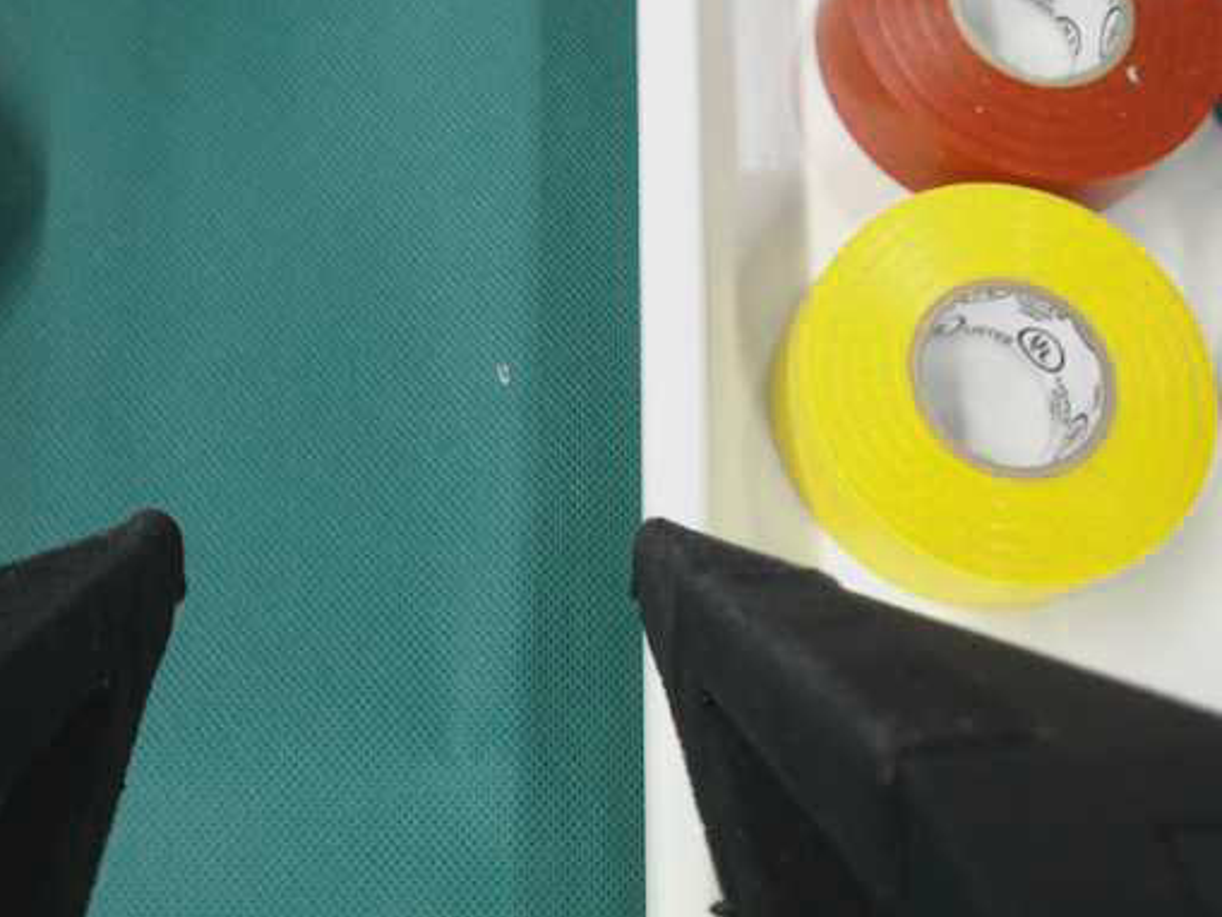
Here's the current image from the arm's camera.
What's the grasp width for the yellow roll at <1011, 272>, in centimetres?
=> 7.2 cm
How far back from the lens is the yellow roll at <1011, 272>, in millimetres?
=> 271 mm
